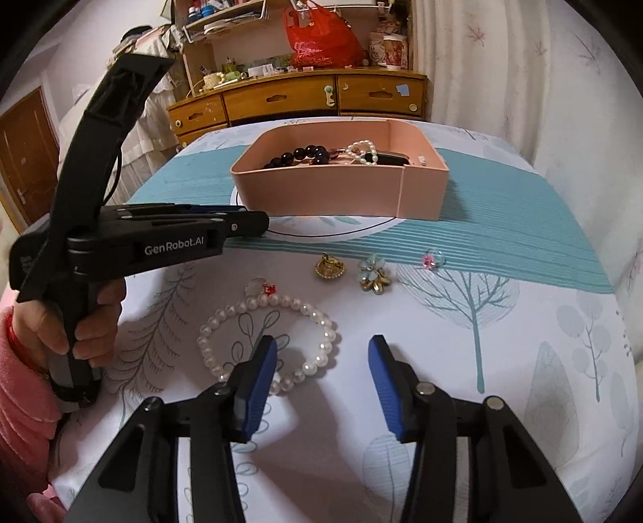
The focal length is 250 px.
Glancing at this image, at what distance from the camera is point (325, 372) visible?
0.401 ft

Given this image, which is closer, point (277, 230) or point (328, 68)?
point (277, 230)

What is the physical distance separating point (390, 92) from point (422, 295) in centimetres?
92.7

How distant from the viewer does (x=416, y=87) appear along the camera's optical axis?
67.0 centimetres

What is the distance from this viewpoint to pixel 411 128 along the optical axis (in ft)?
0.725

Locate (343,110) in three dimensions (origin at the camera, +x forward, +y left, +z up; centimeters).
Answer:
(80.8, -8.0, 65.6)

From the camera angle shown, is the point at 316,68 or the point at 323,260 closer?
the point at 323,260

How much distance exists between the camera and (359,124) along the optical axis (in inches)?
9.47

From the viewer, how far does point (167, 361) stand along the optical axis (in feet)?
0.428

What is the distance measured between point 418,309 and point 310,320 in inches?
2.56

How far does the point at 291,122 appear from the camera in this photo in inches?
15.61

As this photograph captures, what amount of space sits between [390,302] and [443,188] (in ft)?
0.323

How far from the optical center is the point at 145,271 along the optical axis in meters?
0.086

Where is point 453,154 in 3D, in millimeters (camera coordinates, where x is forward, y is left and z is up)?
(274, -179, 169)

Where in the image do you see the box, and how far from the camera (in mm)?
(342, 193), 183 mm

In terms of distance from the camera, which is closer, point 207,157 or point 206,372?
point 206,372

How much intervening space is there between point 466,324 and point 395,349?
0.049m

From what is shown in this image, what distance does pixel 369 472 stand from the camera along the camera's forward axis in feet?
0.286
